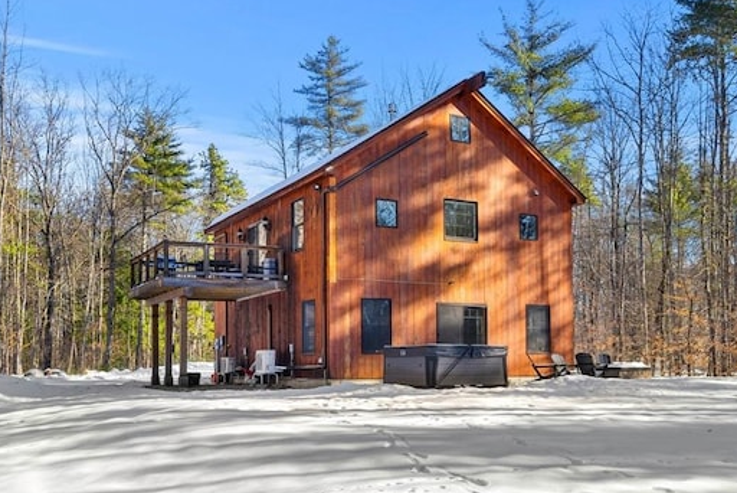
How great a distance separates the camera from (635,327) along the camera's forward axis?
2944cm

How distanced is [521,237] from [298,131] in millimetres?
21305

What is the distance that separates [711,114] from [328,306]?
58.7ft

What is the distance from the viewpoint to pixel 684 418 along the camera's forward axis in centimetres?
879

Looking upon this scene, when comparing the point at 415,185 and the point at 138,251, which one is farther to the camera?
the point at 138,251

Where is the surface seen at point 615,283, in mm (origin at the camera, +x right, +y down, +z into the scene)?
(8872, 1319, 27444)

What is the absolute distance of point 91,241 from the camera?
1419 inches

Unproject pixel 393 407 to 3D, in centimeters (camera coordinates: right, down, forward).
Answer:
(34, 213, 1022)

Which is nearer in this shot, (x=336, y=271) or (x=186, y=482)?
(x=186, y=482)

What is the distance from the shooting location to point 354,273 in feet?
55.9

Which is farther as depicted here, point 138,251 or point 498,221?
point 138,251

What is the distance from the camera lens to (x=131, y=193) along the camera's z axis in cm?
3730

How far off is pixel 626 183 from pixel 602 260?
435 centimetres

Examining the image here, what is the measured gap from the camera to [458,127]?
740 inches

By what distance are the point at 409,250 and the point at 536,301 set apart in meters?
3.78

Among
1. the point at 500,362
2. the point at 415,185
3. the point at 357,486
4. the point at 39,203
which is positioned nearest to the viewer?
the point at 357,486

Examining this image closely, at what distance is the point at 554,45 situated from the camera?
30.0m

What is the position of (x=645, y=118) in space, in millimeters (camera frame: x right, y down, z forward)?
(10111, -4648, 27853)

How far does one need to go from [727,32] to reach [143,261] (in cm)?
1807

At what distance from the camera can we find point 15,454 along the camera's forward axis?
22.2 feet

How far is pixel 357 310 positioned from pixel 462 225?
3.56 m

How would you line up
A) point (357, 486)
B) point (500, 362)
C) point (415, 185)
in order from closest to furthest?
1. point (357, 486)
2. point (500, 362)
3. point (415, 185)

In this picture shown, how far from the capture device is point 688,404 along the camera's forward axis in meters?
10.8
